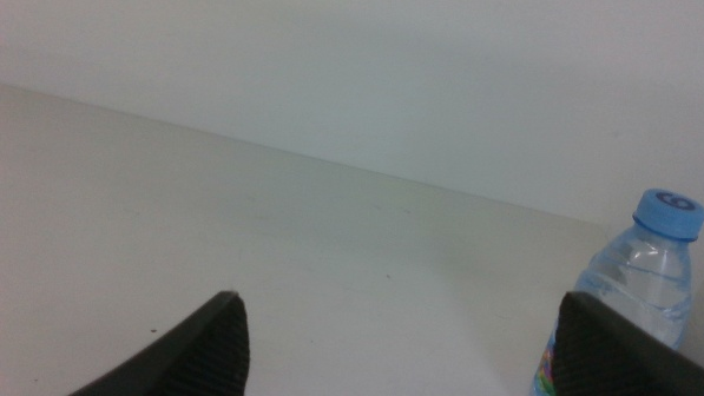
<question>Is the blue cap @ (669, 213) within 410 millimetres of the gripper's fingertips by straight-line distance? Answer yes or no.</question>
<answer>Yes</answer>
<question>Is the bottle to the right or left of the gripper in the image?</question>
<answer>Right</answer>
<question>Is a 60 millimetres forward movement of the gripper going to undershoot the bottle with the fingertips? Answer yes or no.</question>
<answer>Yes</answer>
